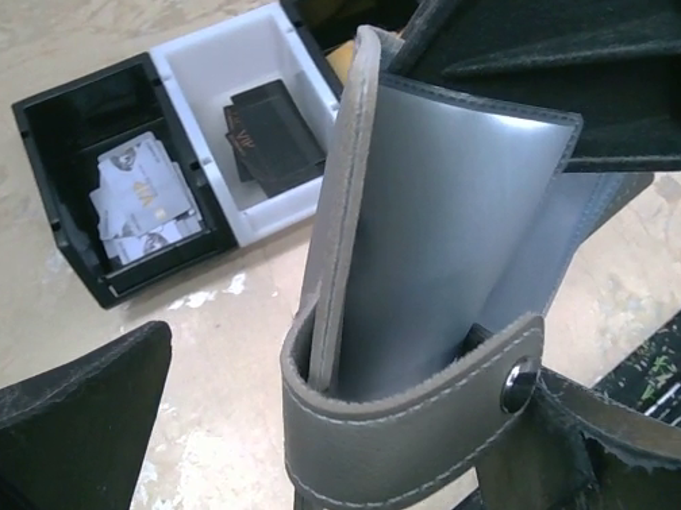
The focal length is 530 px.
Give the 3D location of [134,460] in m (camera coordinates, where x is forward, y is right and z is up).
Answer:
(0.123, -0.048, -0.048)

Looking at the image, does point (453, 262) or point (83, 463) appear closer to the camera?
point (83, 463)

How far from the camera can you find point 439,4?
0.102 m

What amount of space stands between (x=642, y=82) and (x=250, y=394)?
0.381 meters

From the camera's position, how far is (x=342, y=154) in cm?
10.6

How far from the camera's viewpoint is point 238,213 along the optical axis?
42.5cm

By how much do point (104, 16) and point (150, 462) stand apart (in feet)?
1.487

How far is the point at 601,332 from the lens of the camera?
1.460 ft

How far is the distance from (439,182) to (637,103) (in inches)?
1.72

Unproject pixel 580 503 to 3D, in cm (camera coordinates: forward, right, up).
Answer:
(7.6, 3.5, -3.6)

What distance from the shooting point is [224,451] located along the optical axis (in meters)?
0.415

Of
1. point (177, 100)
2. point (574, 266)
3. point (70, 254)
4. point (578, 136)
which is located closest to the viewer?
point (578, 136)

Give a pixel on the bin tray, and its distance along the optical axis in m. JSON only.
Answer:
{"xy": [208, 54], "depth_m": 0.462}

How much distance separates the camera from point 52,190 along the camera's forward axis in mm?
402

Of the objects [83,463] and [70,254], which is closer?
[83,463]

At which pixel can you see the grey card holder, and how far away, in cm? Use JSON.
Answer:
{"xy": [433, 230], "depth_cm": 11.5}

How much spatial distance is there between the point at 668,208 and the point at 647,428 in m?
0.477

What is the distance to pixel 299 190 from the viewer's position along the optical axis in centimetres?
43.6

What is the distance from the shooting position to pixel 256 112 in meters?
0.492
